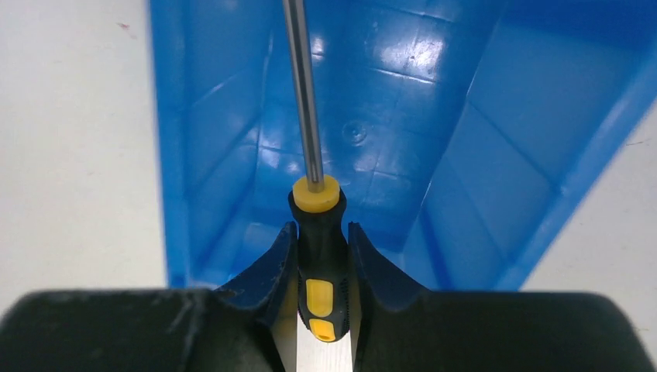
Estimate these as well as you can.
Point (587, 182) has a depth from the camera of 0.114 m.
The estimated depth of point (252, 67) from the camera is 0.182 m.
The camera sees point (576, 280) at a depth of 0.277 m.
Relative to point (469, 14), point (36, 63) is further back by 0.033 m.
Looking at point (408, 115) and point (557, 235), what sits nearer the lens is point (557, 235).
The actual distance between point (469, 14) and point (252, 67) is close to 0.123 m.
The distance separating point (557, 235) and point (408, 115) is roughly 0.116 m.
